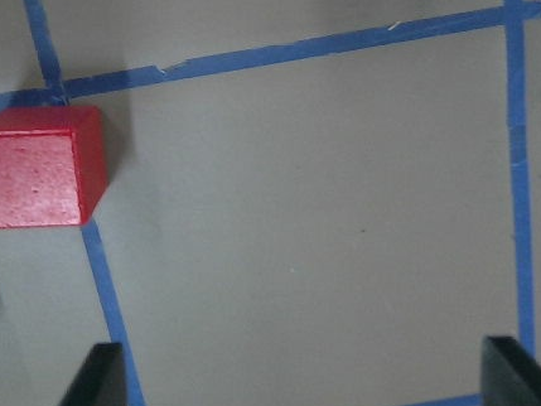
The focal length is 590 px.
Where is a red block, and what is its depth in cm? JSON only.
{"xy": [39, 156], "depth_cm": 27.0}
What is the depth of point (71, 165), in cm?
27.2
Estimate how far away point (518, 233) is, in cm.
34.5
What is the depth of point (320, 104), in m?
0.32
